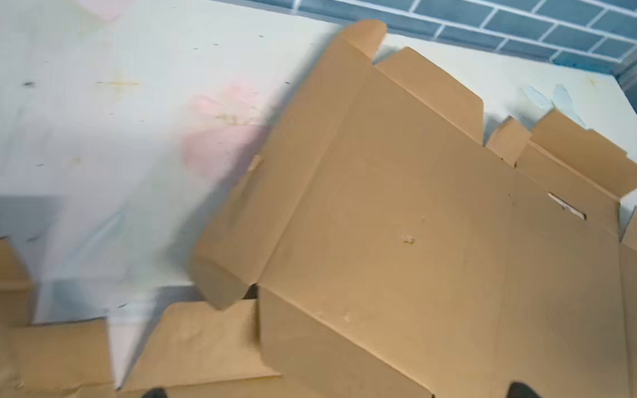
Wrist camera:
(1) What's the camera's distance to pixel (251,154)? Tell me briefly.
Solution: The z-distance from the camera to pixel (251,154) is 34.1 centimeters.
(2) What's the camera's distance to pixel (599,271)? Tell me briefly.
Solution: The z-distance from the camera to pixel (599,271) is 42.7 centimeters.
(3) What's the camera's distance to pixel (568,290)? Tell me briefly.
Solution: The z-distance from the camera to pixel (568,290) is 39.8 centimeters.
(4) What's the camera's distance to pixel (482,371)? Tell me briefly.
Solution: The z-distance from the camera to pixel (482,371) is 32.6 centimeters.
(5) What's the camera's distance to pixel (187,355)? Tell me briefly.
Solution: The z-distance from the camera to pixel (187,355) is 25.1 centimeters.
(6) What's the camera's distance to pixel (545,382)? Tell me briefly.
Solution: The z-distance from the camera to pixel (545,382) is 34.1 centimeters.
